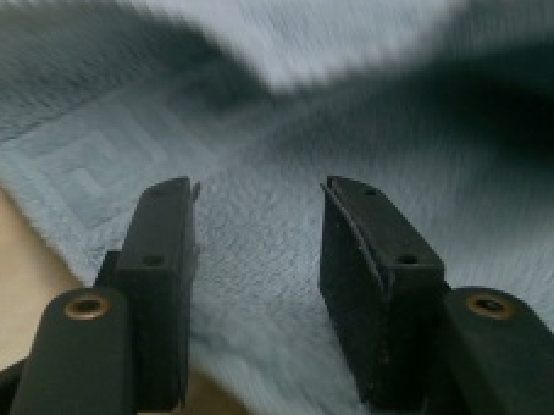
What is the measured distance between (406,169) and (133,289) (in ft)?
0.43

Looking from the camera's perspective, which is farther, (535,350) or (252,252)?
(252,252)

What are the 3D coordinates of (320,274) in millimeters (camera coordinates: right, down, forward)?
(8, 13, 109)

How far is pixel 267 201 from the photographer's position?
0.517ft

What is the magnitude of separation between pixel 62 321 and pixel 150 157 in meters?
0.10

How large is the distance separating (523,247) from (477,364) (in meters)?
0.12

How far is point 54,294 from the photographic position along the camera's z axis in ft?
0.41

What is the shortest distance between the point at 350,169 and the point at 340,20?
89 mm

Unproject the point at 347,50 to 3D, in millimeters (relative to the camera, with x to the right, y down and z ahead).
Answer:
(28, -64, 218)

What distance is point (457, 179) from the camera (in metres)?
0.19

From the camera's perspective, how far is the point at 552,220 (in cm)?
17.9

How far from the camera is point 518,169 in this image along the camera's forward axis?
19.4cm

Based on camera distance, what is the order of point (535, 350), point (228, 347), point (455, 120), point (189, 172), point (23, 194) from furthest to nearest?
point (455, 120) > point (189, 172) > point (23, 194) > point (228, 347) > point (535, 350)

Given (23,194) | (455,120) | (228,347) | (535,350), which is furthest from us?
(455,120)

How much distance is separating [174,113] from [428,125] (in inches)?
3.57

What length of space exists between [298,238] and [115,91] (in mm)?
73

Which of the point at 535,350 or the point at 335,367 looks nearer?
the point at 535,350

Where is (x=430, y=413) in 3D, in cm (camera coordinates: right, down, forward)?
(2.1, 2.9, 7.8)

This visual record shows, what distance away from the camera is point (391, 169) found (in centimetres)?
18.3

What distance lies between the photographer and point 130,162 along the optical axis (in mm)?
149

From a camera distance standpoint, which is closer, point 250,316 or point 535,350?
point 535,350

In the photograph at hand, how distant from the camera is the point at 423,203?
0.18 metres

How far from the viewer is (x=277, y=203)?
0.518ft
